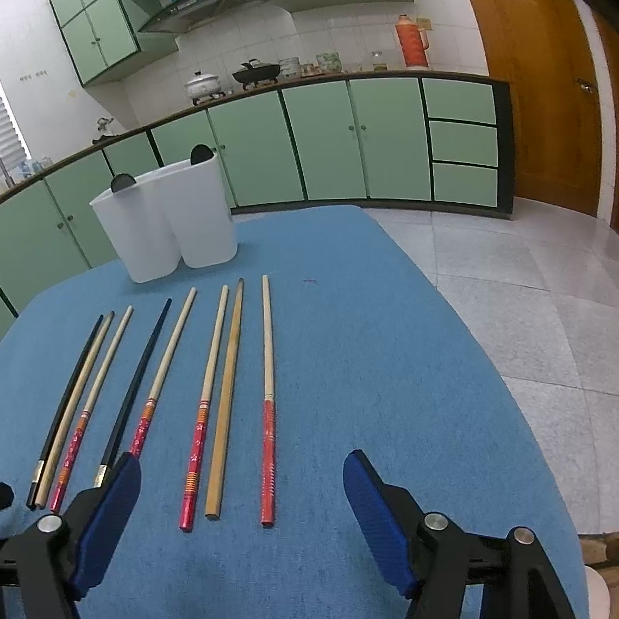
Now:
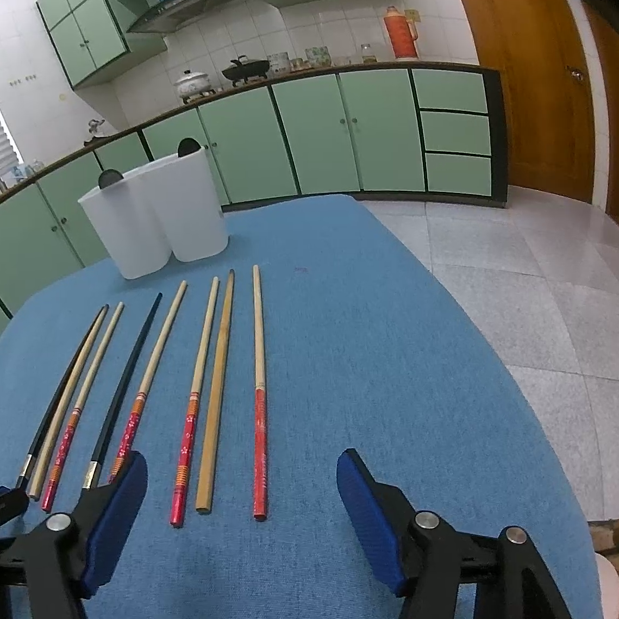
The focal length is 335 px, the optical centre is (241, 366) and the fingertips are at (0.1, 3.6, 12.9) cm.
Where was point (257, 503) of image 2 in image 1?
[265, 510]
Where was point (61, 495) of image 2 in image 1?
[68, 497]
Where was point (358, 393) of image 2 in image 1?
[366, 405]
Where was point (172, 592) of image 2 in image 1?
[181, 594]
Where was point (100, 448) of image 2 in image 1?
[110, 452]
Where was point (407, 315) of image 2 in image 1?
[413, 331]
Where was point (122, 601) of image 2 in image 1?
[131, 602]
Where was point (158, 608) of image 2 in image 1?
[166, 609]
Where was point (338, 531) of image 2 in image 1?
[343, 539]
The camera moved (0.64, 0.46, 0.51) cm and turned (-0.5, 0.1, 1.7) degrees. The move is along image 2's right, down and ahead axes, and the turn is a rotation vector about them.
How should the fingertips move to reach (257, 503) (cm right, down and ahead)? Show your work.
Same point in image 1: (265, 510)
Lens distortion: too large to triangulate
Estimated depth: about 15.4 cm
Right of the camera: about 0.7 cm
Down from the camera: about 6.7 cm
From the fingertips = (right, down, depth) - fingertips = (0.7, 6.7, 15.4) - (0.1, 3.6, 12.9) = (0.6, 3.1, 2.5) cm
Would closing now pinch that exact spot? no
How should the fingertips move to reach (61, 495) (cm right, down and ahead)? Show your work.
Same point in image 1: (68, 497)
Lens distortion: too large to triangulate
Estimated depth: about 19.4 cm
Right of the camera: about -12.5 cm
Down from the camera: about 8.9 cm
From the fingertips = (right, down, depth) - fingertips = (-12.5, 8.9, 19.4) - (0.1, 3.6, 12.9) = (-12.6, 5.3, 6.5) cm
Would closing now pinch that exact spot? no
